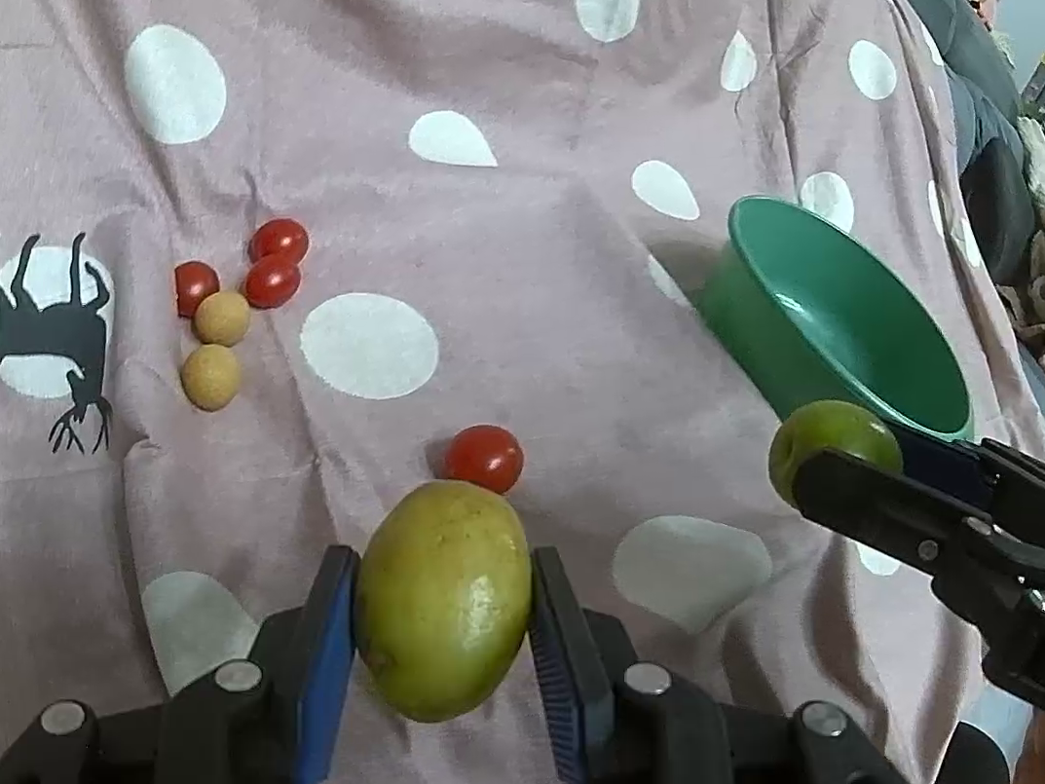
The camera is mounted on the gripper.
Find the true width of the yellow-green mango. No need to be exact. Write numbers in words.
Three centimetres
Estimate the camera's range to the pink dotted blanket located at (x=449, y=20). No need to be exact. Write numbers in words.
Thirty-three centimetres
